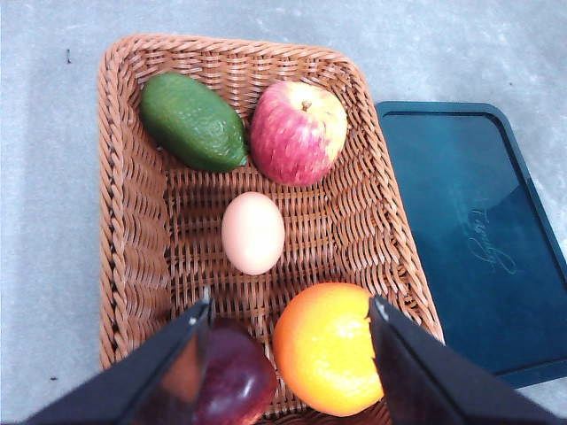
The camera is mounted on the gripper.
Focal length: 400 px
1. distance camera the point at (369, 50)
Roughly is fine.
43 centimetres
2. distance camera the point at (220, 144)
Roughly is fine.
28 centimetres
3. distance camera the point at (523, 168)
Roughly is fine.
42 centimetres
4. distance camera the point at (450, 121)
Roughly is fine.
42 centimetres
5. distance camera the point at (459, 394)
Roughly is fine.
8 centimetres
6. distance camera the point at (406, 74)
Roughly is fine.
43 centimetres
